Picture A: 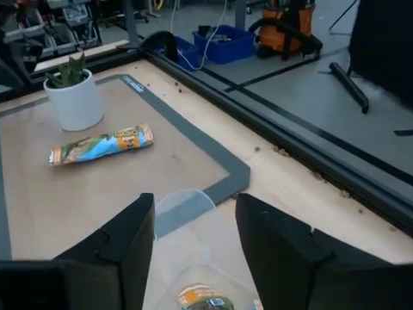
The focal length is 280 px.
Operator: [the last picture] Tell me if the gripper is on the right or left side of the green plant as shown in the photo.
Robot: right
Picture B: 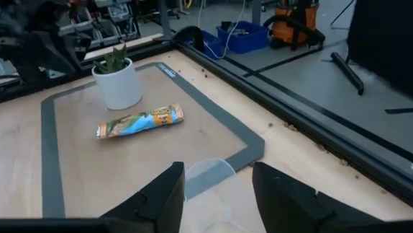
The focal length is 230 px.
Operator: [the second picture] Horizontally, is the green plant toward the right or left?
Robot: left
